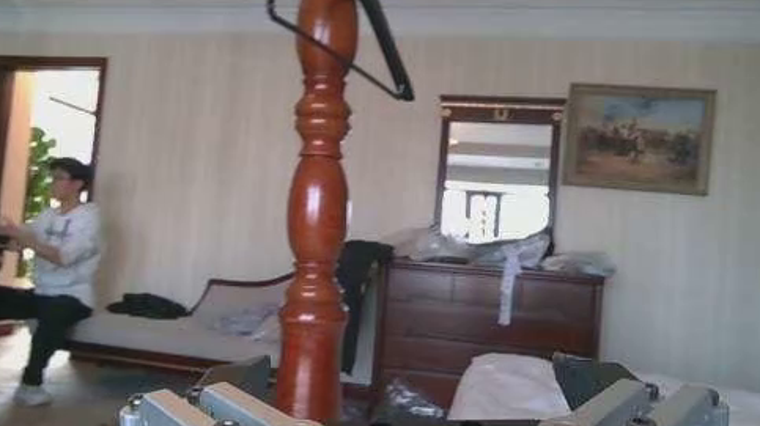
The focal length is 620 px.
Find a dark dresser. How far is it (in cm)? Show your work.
Pixel: (442, 307)
Opposite edges: (382, 330), (597, 346)
Span in pixels = √((597 - 382)² + (346 - 330)²) = 216 px
Actual span ≈ 111.1 cm
Distance = focal length · actual span / span in pixels = 620 · 111.1 / 216 = 318.9 cm
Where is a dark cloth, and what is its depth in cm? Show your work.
Pixel: (137, 304)
Opposite edges: (117, 301), (186, 310)
Span in pixels = √((186 - 117)² + (310 - 301)²) = 70 px
Actual span ≈ 43.0 cm
Distance = focal length · actual span / span in pixels = 620 · 43.0 / 70 = 380.9 cm
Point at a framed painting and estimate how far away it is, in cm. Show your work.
Pixel: (634, 137)
Opposite edges: (567, 134), (710, 143)
Span in pixels = √((710 - 567)² + (143 - 134)²) = 143 px
Actual span ≈ 80.3 cm
Distance = focal length · actual span / span in pixels = 620 · 80.3 / 143 = 348.2 cm
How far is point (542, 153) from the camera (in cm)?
368.3
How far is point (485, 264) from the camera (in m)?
3.287
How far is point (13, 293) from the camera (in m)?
3.217
